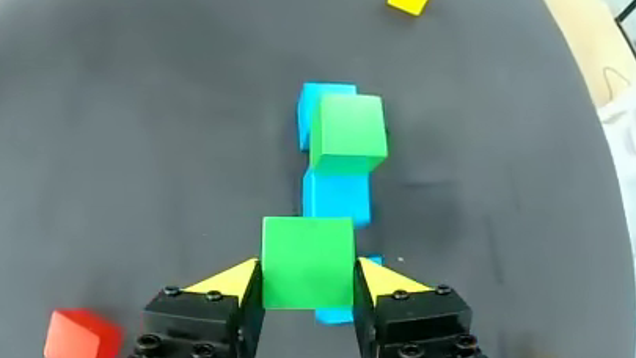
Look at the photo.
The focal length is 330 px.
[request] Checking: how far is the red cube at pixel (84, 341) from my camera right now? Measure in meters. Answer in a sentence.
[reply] As far as I can tell, the red cube at pixel (84, 341) is 0.107 m from the camera.
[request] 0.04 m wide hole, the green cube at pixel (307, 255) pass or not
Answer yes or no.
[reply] yes
